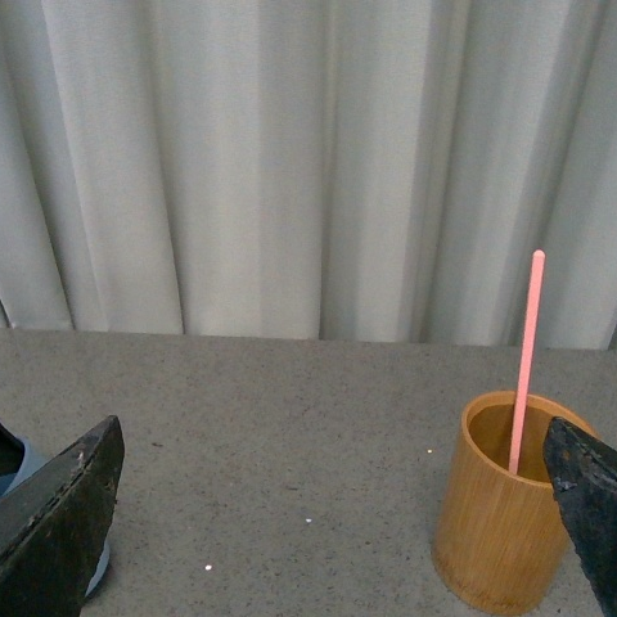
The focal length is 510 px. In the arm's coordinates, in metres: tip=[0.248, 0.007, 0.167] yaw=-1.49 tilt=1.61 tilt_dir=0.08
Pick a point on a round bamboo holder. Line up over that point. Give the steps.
Round bamboo holder: at (500, 545)
Spot straight below the gripper: below the picture
Error right in the picture ~ 0.120 m
Error up in the picture ~ 0.132 m
Picture right, in the arm's axes = (cos(yaw), sin(yaw)) = (cos(-1.49), sin(-1.49)) = (0.081, -0.997)
Picture up, in the arm's axes = (-sin(yaw), cos(yaw)) = (0.997, 0.081)
Move = error right * picture right + error up * picture up = 0.120 * (0.081, -0.997) + 0.132 * (0.997, 0.081) = (0.141, -0.109) m
New position = tip + move = (0.248, 0.007) + (0.141, -0.109) = (0.389, -0.102) m
Distance to move = sqrt(0.141**2 + (-0.109)**2) = 0.178 m
Lined up before moving (within 0.02 m)? 0.178 >= 0.02, so no
